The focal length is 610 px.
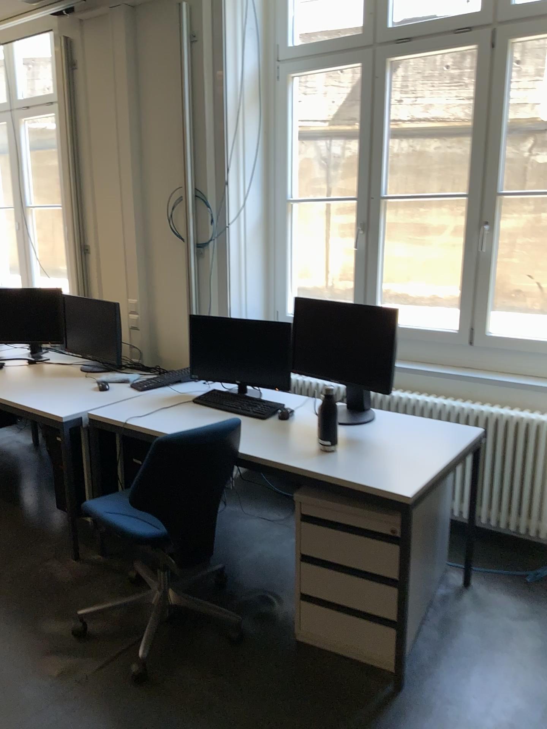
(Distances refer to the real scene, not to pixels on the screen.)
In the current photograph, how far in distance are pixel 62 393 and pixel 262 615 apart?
4.92ft

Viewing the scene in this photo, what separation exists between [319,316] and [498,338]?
3.43ft

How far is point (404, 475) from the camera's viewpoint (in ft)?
6.97

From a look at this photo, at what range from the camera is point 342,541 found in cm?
220

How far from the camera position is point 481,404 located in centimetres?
312

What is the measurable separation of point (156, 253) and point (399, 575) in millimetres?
2360

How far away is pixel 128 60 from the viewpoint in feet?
11.4

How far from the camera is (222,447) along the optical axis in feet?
7.08

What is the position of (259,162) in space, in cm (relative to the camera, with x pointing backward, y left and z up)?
(-368, 8, 118)

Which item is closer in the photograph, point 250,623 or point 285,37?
point 250,623

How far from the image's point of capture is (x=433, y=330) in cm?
332

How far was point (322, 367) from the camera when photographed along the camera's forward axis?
9.00 ft

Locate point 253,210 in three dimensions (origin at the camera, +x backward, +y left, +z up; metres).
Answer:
(-3.71, 0.11, 0.89)

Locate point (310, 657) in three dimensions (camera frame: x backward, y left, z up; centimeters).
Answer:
(-226, -14, -112)

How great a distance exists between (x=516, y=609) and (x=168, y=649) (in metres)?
1.44

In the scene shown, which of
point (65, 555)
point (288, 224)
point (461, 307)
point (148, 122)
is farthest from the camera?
point (288, 224)

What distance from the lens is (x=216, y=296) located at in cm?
354

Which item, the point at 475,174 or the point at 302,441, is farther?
the point at 475,174

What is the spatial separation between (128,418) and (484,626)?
66.7 inches

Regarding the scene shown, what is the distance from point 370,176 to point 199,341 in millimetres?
1315

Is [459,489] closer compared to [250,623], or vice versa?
[250,623]

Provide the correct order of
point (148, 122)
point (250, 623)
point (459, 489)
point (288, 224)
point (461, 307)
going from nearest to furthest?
point (250, 623) < point (459, 489) < point (461, 307) < point (148, 122) < point (288, 224)

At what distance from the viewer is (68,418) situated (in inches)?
112
